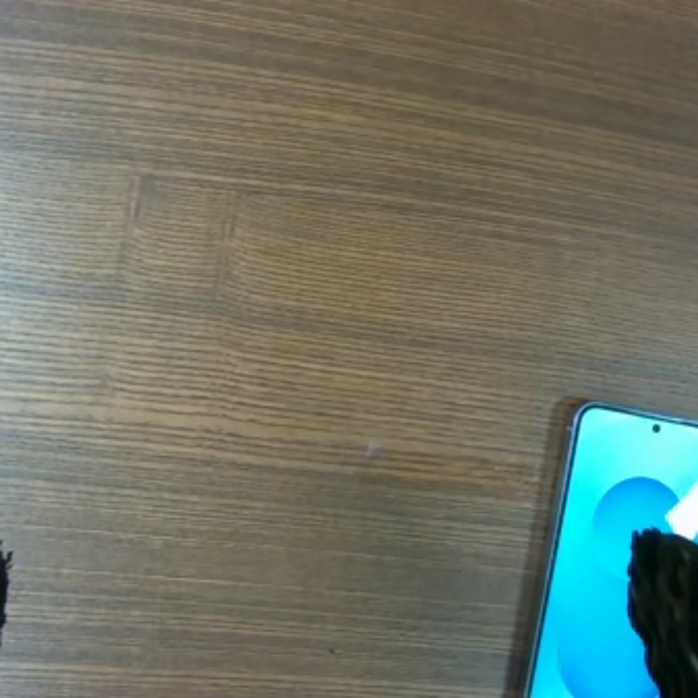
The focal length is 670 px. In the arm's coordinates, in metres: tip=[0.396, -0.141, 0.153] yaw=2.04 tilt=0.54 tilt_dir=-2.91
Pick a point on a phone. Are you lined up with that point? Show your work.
Phone: pixel (649, 460)
Where the gripper would land: (267, 442)
Gap right in the image ≈ 0.156 m
Gap up in the image ≈ -0.008 m
Image right, in the arm's axes = (cos(yaw), sin(yaw)) = (cos(2.04), sin(2.04)) = (-0.452, 0.892)
Image up, in the arm's axes = (-sin(yaw), cos(yaw)) = (-0.892, -0.452)
Move = gap right × image right + gap up × image up = 0.156 × (-0.452, 0.892) + (-0.008) × (-0.892, -0.452) = (-0.063, 0.143) m
Goal = tip + move = (0.396, -0.141) + (-0.063, 0.143) = (0.333, 0.002) m
Distance to move = √((-0.063)² + 0.143²) = 0.156 m
Lined up (within 0.02 m)? 0.156 ≥ 0.02, so no
